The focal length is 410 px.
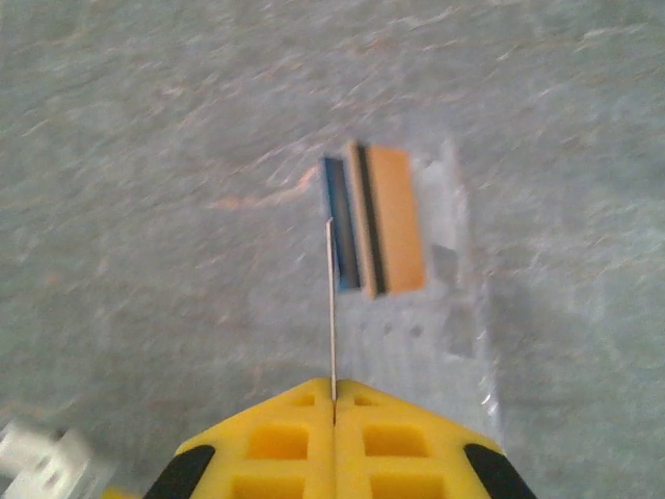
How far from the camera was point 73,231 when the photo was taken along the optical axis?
428 millimetres

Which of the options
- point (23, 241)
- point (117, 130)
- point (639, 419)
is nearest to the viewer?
point (639, 419)

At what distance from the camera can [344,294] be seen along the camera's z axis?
1.040ft

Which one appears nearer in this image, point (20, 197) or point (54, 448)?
point (54, 448)

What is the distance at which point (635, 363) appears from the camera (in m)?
0.248

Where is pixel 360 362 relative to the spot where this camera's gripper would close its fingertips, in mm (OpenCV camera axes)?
(18, 54, 218)

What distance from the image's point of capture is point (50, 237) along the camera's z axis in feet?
1.445

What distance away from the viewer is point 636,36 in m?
0.253

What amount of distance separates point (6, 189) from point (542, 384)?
581mm

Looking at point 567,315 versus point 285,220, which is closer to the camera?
point 567,315

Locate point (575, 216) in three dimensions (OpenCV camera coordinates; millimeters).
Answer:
(155, -19, 262)

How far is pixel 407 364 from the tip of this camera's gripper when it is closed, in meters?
0.217

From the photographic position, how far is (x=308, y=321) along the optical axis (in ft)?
1.075

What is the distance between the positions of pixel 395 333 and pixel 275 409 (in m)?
0.235

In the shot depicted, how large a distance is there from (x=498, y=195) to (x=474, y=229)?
1.09 inches

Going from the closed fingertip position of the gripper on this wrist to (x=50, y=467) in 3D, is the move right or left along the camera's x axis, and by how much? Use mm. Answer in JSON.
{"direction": "left", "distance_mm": 178}

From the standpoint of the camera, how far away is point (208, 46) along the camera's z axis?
0.372m

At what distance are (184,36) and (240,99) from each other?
0.095 meters

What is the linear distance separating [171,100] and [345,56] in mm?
176

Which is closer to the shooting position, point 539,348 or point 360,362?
point 539,348

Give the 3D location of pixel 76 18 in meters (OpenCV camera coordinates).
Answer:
(-0.283, -0.248, 0.437)

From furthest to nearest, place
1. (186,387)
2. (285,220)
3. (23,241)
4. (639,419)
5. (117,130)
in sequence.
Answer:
(23,241) → (117,130) → (186,387) → (285,220) → (639,419)

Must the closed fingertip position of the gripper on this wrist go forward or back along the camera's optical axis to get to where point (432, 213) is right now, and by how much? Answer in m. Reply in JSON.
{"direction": "forward", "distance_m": 0.202}

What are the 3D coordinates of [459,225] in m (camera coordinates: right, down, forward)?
(0.087, -0.015, 0.288)

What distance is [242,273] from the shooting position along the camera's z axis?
1.152ft

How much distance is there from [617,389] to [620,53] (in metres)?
0.212

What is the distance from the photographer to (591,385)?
0.256m
